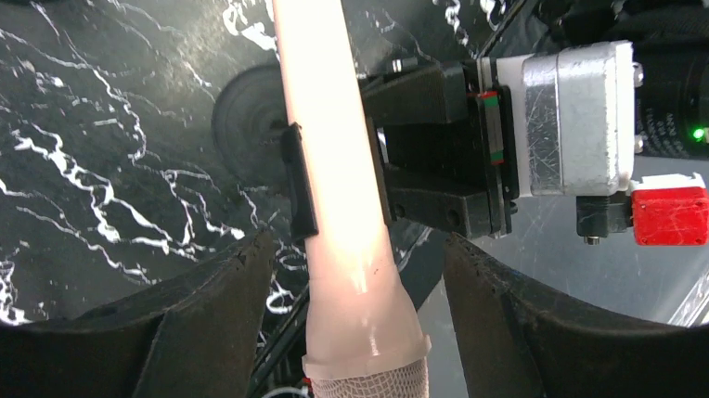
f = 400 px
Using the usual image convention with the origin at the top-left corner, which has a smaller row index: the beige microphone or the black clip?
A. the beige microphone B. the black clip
B. the black clip

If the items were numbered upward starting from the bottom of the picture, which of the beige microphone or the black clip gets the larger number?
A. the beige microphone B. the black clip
B. the black clip

